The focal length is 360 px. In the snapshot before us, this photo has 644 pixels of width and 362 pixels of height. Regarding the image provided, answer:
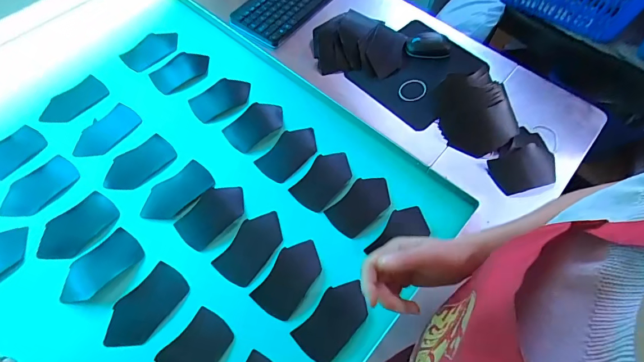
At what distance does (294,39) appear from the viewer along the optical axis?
0.82 m

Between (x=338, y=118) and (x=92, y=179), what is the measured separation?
472 mm

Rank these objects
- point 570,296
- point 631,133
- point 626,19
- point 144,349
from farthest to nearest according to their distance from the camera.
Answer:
point 631,133, point 626,19, point 144,349, point 570,296

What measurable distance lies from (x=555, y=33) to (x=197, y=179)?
109.0 cm

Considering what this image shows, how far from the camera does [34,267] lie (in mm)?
577

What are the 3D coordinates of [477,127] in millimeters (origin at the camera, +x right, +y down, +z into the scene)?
(297, -103, 695)

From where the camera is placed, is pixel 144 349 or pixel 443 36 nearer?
pixel 144 349

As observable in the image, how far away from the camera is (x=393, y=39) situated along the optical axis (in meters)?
0.80

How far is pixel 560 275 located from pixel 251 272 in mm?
457

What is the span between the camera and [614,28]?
39.63 inches

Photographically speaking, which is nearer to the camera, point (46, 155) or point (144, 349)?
point (144, 349)

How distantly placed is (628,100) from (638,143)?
0.15 m

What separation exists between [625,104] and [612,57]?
0.528 ft

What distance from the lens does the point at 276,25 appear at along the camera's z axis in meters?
0.79

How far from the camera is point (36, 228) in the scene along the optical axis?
601mm

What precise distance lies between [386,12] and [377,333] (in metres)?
0.87

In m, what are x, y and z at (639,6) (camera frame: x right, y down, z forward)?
(0.838, -0.461, 0.960)

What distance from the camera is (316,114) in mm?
774

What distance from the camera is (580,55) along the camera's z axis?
1.07 metres

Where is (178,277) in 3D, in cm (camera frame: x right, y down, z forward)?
(-22.7, 15.3, 57.8)

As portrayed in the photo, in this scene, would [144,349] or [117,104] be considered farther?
[117,104]

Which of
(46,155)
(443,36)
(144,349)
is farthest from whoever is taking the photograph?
(443,36)

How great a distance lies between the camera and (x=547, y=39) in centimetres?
107.9
